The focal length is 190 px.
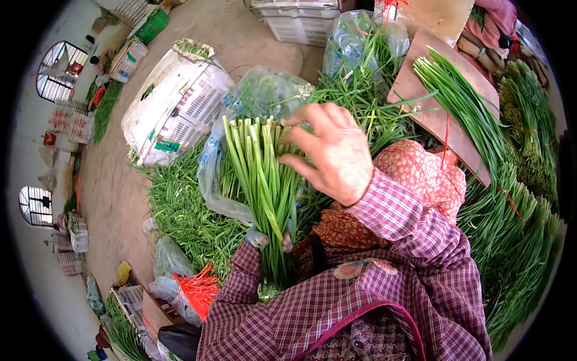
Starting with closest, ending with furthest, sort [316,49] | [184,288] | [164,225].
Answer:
[184,288]
[316,49]
[164,225]

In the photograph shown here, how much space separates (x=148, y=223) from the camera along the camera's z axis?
3.390 feet

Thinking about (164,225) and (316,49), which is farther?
(164,225)

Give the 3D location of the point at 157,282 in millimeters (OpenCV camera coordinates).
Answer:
(-790, 634, 745)

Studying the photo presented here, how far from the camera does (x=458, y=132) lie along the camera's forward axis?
0.338 metres

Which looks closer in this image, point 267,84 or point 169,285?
point 267,84

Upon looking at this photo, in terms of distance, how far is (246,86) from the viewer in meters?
0.583

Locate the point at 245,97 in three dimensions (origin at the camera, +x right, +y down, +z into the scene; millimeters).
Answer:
(-151, -265, 572)

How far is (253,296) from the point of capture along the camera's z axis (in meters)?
0.357

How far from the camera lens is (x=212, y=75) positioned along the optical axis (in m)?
0.702

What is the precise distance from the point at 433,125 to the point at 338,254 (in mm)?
403

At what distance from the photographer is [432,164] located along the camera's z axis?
0.359 meters

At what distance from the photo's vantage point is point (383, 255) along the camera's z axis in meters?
0.332

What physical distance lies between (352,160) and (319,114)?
0.062 meters

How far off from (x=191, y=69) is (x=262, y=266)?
0.782m

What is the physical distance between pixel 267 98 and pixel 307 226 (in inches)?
18.48

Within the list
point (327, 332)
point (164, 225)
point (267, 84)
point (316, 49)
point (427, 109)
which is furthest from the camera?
point (164, 225)

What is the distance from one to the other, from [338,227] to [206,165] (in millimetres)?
535

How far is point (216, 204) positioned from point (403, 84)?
744 millimetres

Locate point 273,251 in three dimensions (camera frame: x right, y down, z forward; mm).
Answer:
(-31, 142, 328)

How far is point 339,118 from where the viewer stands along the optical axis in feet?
0.649

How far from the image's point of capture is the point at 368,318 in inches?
6.58

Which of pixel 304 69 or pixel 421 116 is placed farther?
pixel 304 69
